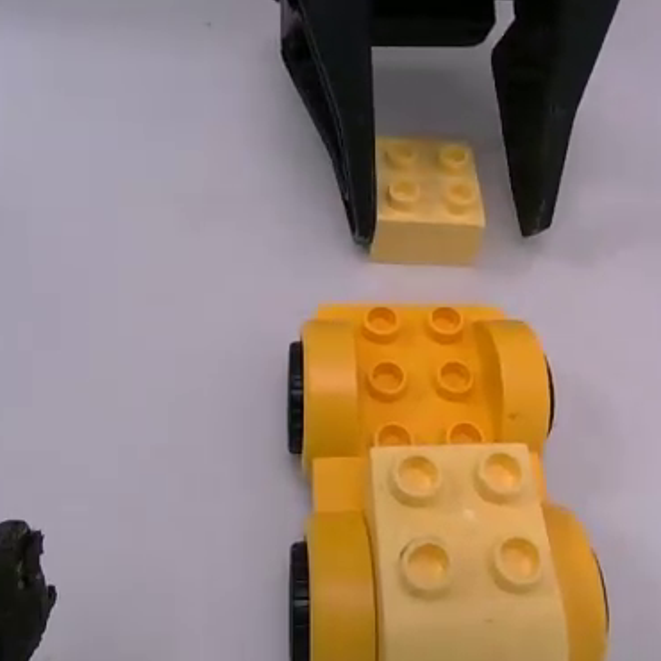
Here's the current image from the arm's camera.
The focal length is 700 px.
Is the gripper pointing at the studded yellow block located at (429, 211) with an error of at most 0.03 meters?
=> yes
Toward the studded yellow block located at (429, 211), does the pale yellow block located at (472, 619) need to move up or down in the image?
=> up
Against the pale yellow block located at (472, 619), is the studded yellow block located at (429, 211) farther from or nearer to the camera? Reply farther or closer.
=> farther
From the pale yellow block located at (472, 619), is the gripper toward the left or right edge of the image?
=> left
